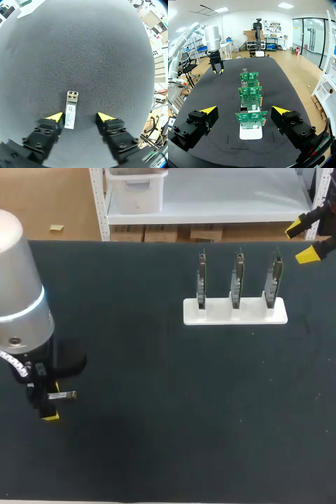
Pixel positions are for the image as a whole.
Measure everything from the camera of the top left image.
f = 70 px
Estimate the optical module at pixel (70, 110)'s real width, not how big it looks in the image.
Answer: 0.014 metres
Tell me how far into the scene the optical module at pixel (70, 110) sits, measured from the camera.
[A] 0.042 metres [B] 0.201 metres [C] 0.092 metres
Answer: C
